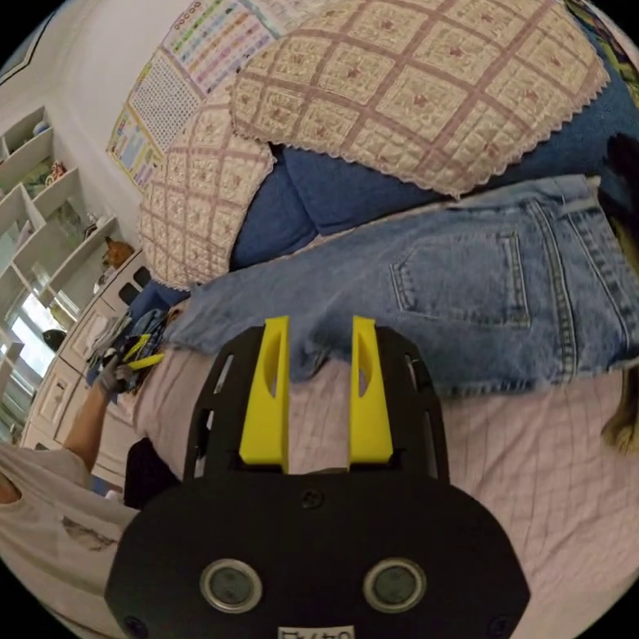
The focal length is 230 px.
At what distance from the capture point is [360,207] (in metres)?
0.658

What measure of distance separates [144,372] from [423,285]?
1.354m

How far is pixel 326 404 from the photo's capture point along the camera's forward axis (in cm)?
35.1

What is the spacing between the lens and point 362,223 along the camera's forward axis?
0.712 metres

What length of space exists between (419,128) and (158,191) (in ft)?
4.355

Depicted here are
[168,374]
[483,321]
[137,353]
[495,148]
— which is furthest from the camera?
[137,353]

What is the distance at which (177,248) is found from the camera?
43.60 inches

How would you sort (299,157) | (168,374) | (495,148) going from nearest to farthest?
(495,148) → (299,157) → (168,374)

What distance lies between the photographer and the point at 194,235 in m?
0.989

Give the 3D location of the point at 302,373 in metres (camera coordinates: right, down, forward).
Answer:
(-0.033, 0.100, 0.420)

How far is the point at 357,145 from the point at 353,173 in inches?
3.40

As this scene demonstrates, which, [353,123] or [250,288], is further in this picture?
[250,288]

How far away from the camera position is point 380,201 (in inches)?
24.11

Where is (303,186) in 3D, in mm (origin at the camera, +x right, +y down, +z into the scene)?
(-58, -466, 731)

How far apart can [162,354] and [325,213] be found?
102.0 centimetres

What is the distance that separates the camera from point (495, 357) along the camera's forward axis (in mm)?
239

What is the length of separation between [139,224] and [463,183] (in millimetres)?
1905

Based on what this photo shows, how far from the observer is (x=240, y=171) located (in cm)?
76.3

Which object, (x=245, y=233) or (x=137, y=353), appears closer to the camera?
(x=245, y=233)

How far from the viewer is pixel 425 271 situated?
1.353ft

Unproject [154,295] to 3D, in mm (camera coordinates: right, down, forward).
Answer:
(-1300, -187, 1546)

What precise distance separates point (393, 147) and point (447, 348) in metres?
0.518

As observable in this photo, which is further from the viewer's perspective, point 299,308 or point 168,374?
point 168,374
